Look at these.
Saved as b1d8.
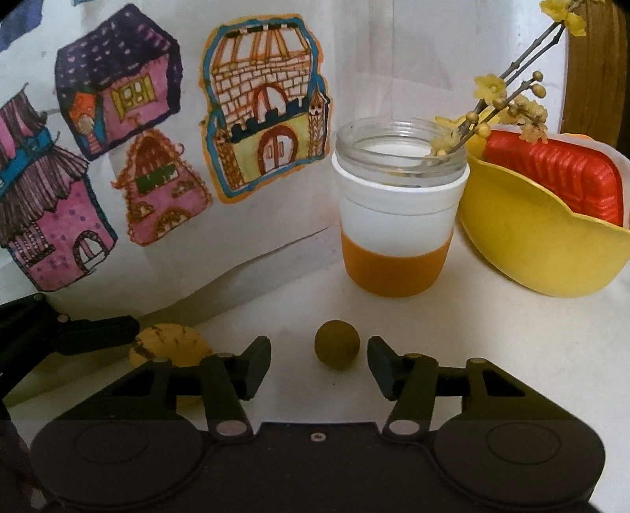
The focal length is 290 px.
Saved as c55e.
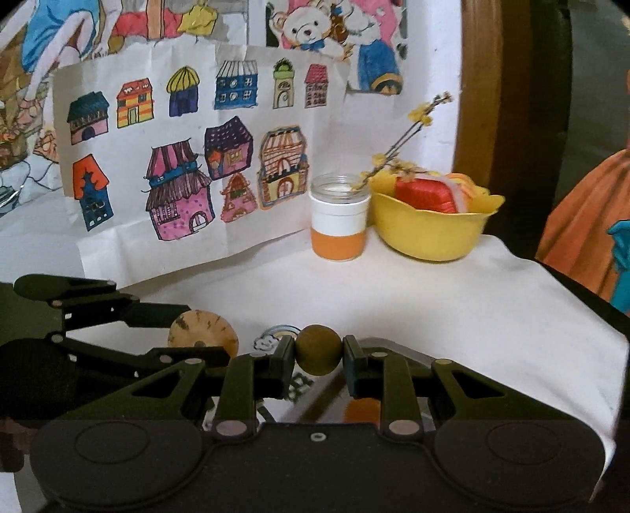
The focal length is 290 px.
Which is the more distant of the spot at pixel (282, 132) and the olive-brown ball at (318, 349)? the spot at pixel (282, 132)
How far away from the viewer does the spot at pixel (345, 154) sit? ~41.9 centimetres
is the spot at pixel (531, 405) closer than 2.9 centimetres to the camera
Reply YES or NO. NO
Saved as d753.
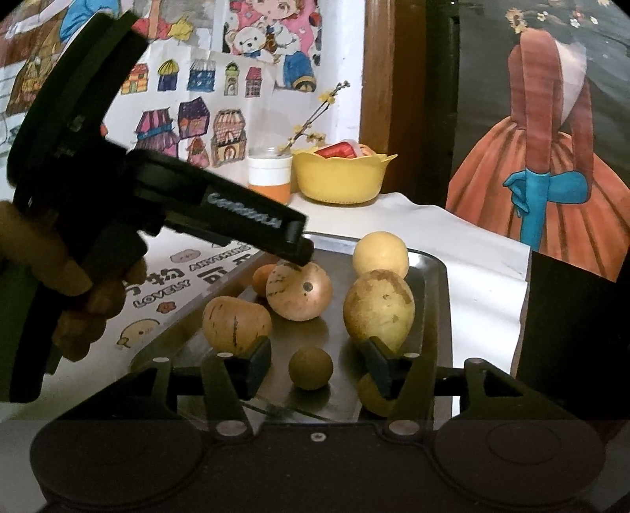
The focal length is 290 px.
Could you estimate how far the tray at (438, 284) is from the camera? ~27.7 centimetres
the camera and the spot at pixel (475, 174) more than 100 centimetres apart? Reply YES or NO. NO
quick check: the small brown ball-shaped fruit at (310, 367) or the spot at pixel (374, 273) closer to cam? the small brown ball-shaped fruit at (310, 367)
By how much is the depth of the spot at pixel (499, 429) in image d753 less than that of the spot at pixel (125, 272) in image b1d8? 9.4 centimetres
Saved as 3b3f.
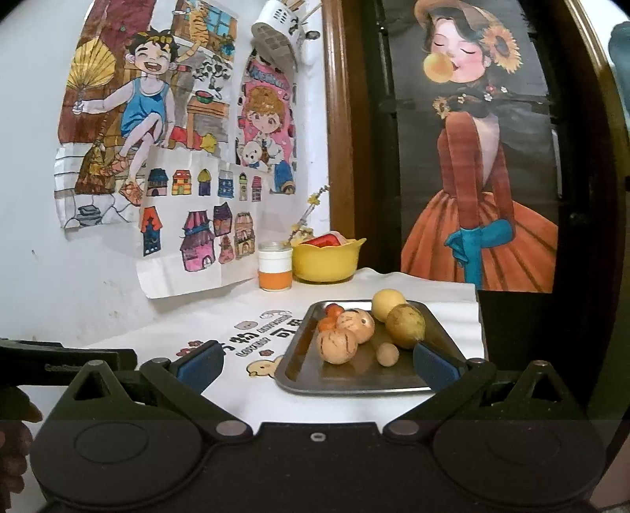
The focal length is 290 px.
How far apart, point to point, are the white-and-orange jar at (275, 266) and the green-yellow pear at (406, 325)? ~38.4 centimetres
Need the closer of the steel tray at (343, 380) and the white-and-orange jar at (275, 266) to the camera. the steel tray
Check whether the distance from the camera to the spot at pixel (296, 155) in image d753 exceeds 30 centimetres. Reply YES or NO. YES
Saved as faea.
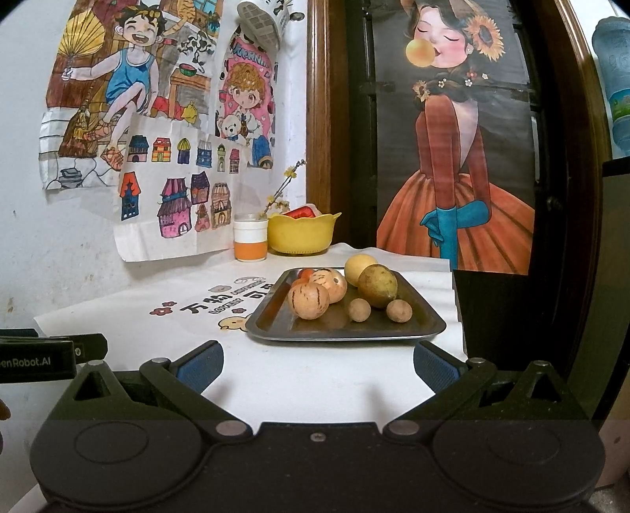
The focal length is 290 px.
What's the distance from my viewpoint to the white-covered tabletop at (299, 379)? ~22.0 centimetres
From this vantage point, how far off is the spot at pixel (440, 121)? ~88.2 centimetres
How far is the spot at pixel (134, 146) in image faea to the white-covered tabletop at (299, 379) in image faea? ~45.5 centimetres
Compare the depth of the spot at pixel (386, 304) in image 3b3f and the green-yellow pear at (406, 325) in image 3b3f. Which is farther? the spot at pixel (386, 304) in image 3b3f
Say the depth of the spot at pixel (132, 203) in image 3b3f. ~39.6 centimetres
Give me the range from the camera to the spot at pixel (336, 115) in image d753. ~66.2 centimetres
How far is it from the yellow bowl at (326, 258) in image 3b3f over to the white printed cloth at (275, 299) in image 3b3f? ~16.2 centimetres
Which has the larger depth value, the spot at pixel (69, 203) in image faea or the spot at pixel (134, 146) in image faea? the spot at pixel (134, 146) in image faea
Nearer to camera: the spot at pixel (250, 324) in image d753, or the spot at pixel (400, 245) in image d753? the spot at pixel (250, 324) in image d753
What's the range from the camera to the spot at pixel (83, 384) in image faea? ~6.0 centimetres
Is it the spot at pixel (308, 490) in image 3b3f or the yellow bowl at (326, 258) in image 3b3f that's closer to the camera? the spot at pixel (308, 490) in image 3b3f
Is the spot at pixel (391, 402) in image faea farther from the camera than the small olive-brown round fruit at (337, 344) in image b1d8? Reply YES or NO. YES
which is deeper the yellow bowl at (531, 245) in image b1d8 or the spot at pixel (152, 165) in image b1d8 the yellow bowl at (531, 245) in image b1d8
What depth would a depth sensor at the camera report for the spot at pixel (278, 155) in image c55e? ~35.2 centimetres
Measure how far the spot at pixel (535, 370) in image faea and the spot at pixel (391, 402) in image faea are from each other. ~13.6 centimetres
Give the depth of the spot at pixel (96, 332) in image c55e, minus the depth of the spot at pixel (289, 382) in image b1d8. 11.7 centimetres
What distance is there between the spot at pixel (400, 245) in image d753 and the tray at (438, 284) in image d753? ~5.7 centimetres
